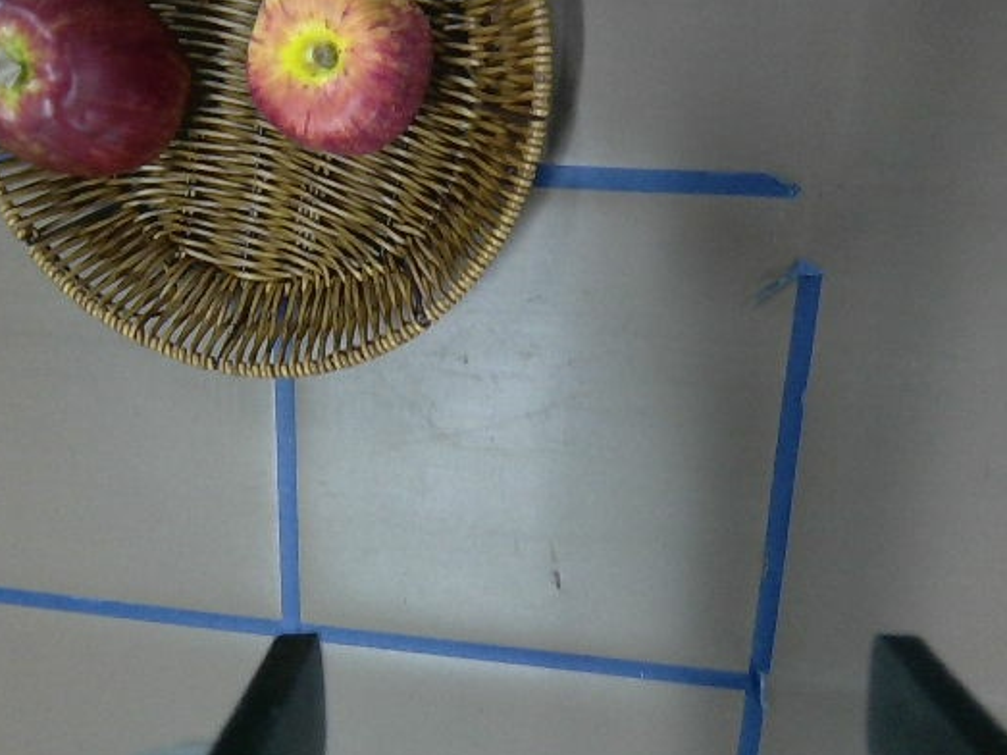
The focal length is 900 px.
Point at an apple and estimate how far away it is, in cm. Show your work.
Location: (337, 56)
Edges: (252, 31), (429, 79)
Size in the image = sqrt((429 - 252)^2 + (79 - 31)^2) = 183 px
Actual size: about 6.6 cm
Depth = focal length * actual size / size in the image = 900 * 6.6 / 183 = 32.5 cm
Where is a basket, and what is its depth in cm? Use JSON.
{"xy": [249, 255], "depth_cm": 41.5}
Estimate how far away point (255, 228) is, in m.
0.41
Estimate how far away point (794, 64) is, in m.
0.37
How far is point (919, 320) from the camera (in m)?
0.39
